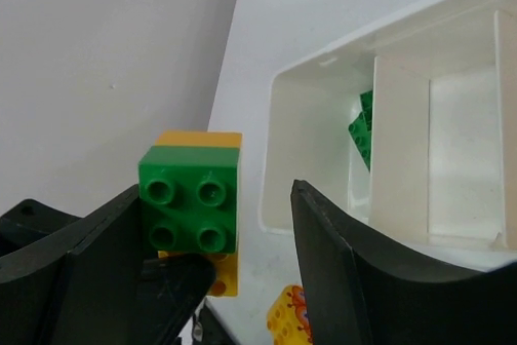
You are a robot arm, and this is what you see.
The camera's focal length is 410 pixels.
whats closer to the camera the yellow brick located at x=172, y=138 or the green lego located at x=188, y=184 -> green lego
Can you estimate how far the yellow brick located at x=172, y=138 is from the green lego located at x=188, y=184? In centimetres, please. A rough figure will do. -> 3
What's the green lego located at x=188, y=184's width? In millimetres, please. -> 31
